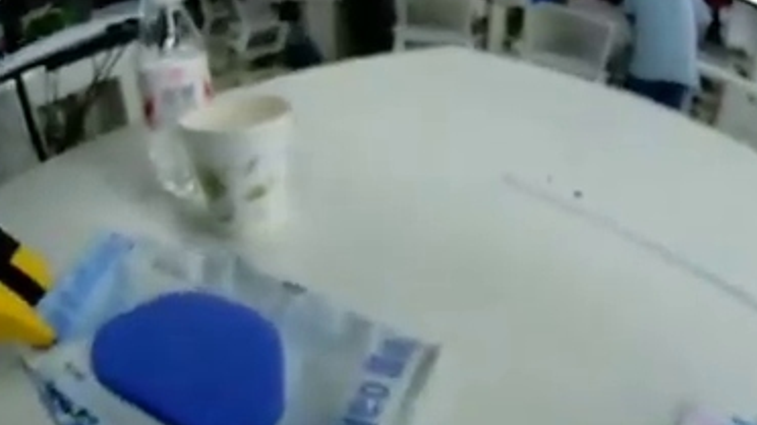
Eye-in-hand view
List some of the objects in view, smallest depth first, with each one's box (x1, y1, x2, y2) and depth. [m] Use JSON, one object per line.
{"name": "white paper cup", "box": [179, 96, 291, 234], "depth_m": 0.236}
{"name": "white office chair", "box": [517, 4, 615, 81], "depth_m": 1.980}

